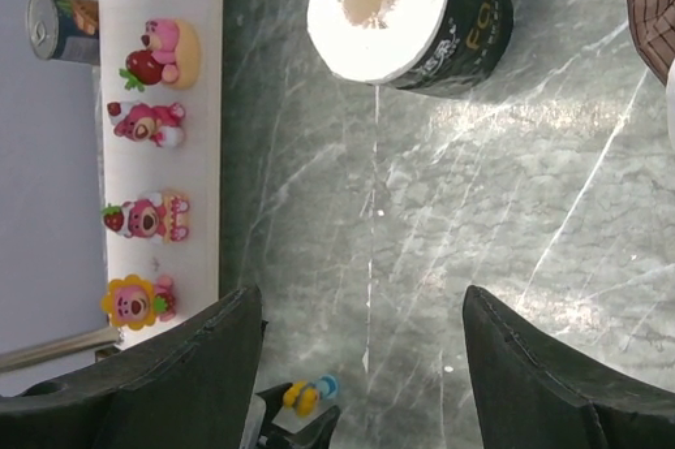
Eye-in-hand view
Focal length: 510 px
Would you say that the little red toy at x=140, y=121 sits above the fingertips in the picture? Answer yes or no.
Yes

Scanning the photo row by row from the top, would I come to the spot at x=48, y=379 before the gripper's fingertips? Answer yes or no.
No

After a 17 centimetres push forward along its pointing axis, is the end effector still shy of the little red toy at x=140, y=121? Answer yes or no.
Yes

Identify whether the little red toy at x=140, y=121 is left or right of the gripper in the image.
Left

